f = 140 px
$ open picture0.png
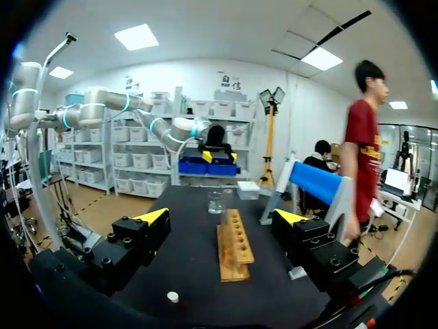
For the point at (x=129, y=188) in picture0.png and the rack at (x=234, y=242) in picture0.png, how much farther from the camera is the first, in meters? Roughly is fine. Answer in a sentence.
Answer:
Compared with the rack at (x=234, y=242) in picture0.png, the point at (x=129, y=188) in picture0.png is farther from the lens by 1.70 m.
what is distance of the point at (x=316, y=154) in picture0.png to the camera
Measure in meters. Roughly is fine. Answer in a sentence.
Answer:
The point at (x=316, y=154) in picture0.png is at a depth of 1.47 m.
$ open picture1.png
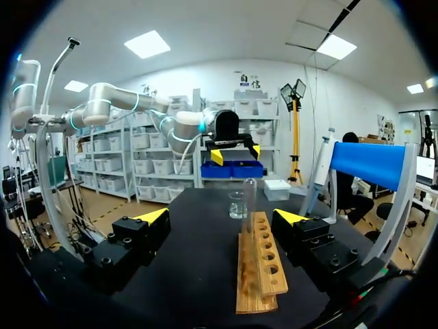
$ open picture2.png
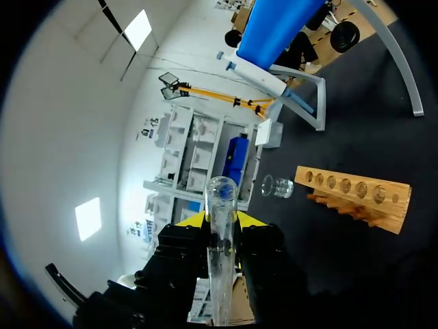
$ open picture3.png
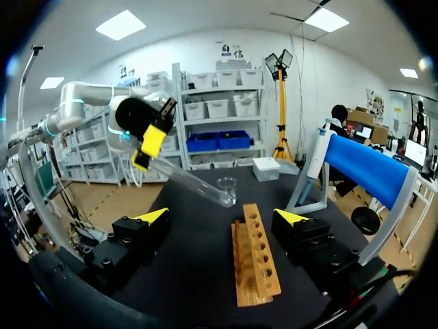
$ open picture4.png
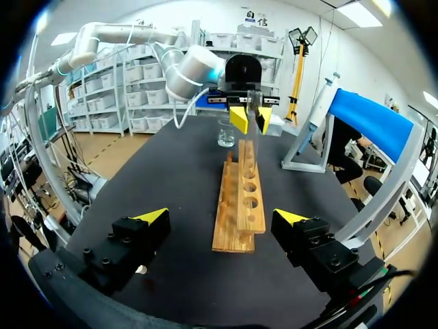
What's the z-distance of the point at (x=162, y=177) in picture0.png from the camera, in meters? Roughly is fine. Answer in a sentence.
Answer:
The point at (x=162, y=177) in picture0.png lies at roughly 2.30 m from the camera.
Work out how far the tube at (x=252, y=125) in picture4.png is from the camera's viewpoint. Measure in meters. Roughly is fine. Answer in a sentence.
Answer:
From the look of it, the tube at (x=252, y=125) in picture4.png is 0.19 m from the camera.
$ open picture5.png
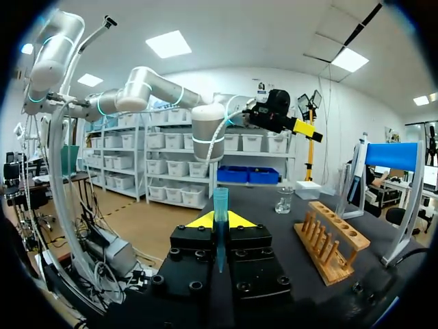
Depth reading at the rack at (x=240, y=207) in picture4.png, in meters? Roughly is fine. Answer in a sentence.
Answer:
The rack at (x=240, y=207) in picture4.png appears at a camera distance of 0.18 m.
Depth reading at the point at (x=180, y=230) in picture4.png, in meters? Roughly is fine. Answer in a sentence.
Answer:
The camera is separated from the point at (x=180, y=230) in picture4.png by 0.23 m.
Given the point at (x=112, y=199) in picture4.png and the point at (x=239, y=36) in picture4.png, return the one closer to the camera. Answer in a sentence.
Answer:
Comparing how far the point at (x=112, y=199) in picture4.png and the point at (x=239, y=36) in picture4.png are from the camera, the nearer is the point at (x=112, y=199) in picture4.png.
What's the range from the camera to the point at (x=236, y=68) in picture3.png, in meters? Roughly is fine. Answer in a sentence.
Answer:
Measured from the camera, the point at (x=236, y=68) in picture3.png is 2.02 m away.
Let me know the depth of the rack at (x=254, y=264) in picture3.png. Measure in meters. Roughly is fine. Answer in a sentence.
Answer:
Relative to the camera, the rack at (x=254, y=264) in picture3.png sits at a depth of 0.19 m.
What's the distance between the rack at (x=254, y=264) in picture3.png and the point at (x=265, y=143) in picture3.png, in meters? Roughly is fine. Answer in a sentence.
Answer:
Going straight from the rack at (x=254, y=264) in picture3.png to the point at (x=265, y=143) in picture3.png covers 1.95 m.
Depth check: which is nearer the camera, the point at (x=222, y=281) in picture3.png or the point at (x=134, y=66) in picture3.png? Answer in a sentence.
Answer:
Looking at the point at (x=222, y=281) in picture3.png and the point at (x=134, y=66) in picture3.png, what sits nearer the lens is the point at (x=222, y=281) in picture3.png.
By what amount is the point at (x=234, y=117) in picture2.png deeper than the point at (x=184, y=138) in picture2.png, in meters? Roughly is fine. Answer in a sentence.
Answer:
The difference in camera distance, the point at (x=234, y=117) in picture2.png minus the point at (x=184, y=138) in picture2.png, is 0.52 m.
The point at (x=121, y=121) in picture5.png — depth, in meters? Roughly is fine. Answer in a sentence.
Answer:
Along the camera's viewing axis, the point at (x=121, y=121) in picture5.png is 2.24 m out.
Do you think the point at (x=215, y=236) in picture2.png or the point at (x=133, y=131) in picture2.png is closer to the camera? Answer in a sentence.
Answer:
Of the point at (x=215, y=236) in picture2.png and the point at (x=133, y=131) in picture2.png, the one in front from the camera's view is the point at (x=215, y=236) in picture2.png.
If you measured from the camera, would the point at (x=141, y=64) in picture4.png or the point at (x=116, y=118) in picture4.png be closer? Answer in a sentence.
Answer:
The point at (x=141, y=64) in picture4.png and the point at (x=116, y=118) in picture4.png differ in depth, and the closer of them is the point at (x=141, y=64) in picture4.png.
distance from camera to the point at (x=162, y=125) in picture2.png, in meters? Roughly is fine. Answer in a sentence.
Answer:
The distance between the lens and the point at (x=162, y=125) in picture2.png is 2.26 m.
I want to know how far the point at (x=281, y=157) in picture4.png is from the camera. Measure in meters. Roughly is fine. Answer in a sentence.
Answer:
Measured from the camera, the point at (x=281, y=157) in picture4.png is 0.46 m away.
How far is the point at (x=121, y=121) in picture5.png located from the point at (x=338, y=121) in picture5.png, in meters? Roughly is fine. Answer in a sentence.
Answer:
The real-world distance between the point at (x=121, y=121) in picture5.png and the point at (x=338, y=121) in picture5.png is approximately 4.26 m.
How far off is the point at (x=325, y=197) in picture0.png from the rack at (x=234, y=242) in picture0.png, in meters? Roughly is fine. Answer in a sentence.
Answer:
The estimated distance from the point at (x=325, y=197) in picture0.png to the rack at (x=234, y=242) in picture0.png is 0.24 m.
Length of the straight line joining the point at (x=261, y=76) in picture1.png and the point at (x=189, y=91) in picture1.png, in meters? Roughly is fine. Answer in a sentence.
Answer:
The Euclidean distance from the point at (x=261, y=76) in picture1.png to the point at (x=189, y=91) in picture1.png measures 1.35 m.
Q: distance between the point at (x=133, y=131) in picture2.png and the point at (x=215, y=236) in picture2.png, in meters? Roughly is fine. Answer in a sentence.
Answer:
A string stretched from the point at (x=133, y=131) in picture2.png to the point at (x=215, y=236) in picture2.png would measure 2.69 m.
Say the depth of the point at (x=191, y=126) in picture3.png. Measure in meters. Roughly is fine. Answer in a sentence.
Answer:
Measured from the camera, the point at (x=191, y=126) in picture3.png is 2.36 m away.
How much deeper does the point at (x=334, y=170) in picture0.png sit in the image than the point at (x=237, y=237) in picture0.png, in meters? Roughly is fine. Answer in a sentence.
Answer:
The point at (x=334, y=170) in picture0.png is more remote from the camera than the point at (x=237, y=237) in picture0.png by 1.37 m.
